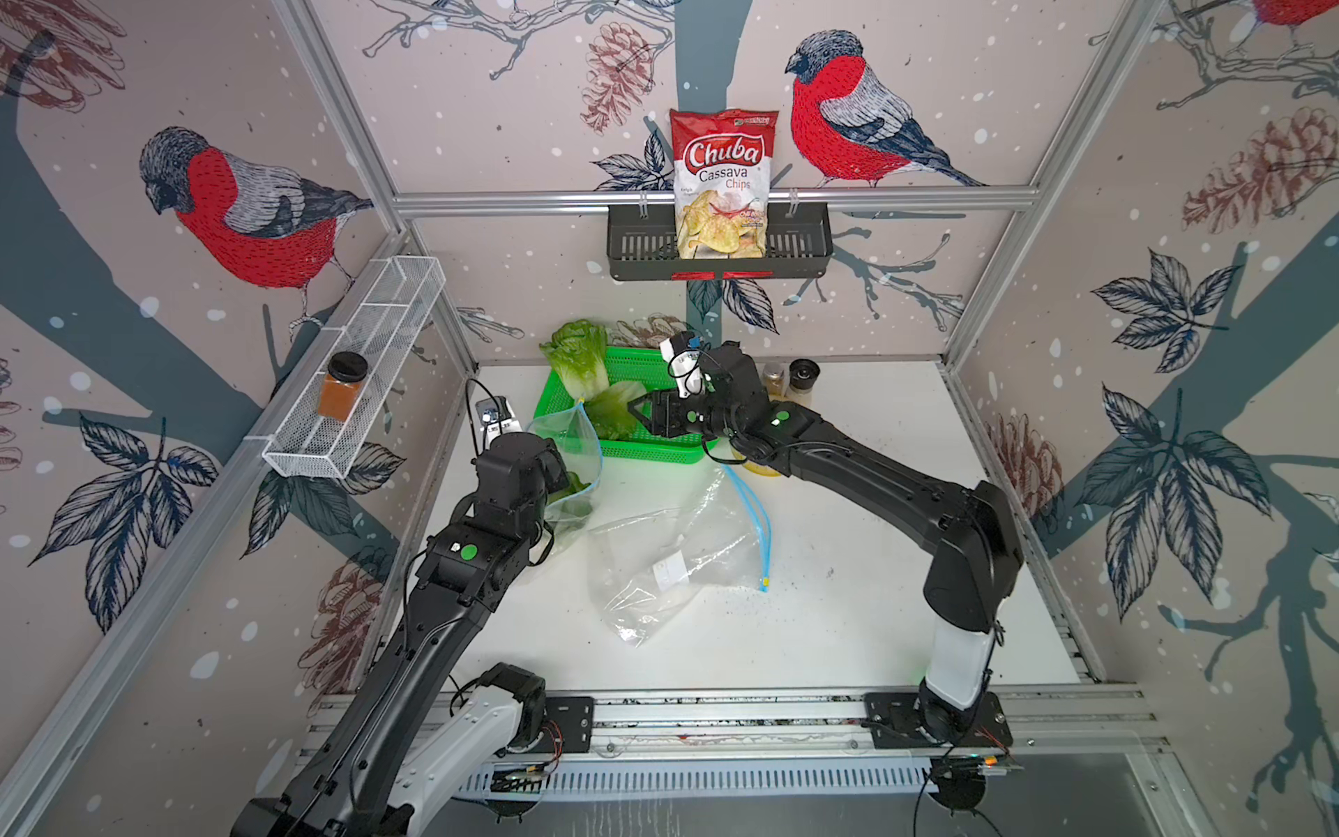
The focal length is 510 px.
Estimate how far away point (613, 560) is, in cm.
91.4
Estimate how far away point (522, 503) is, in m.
0.537
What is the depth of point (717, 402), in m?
0.635
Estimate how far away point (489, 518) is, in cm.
52.7
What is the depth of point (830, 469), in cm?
55.5
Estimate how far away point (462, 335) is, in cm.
120.7
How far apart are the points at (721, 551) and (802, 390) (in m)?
0.406
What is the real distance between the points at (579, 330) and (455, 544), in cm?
67.2
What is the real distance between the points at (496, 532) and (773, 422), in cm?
33.3
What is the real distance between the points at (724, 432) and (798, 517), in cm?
40.1
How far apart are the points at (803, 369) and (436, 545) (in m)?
0.774
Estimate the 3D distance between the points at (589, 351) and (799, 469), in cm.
59.3
